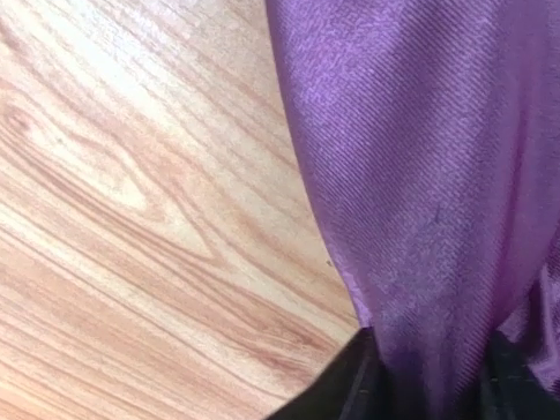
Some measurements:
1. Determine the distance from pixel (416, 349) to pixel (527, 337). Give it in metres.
~0.028 metres
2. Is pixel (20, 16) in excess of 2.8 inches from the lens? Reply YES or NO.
YES
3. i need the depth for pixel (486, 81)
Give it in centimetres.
~11.8 centimetres
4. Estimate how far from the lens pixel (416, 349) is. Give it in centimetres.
~12.8 centimetres
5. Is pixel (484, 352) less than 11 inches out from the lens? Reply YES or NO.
YES
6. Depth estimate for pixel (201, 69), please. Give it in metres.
~0.142 metres
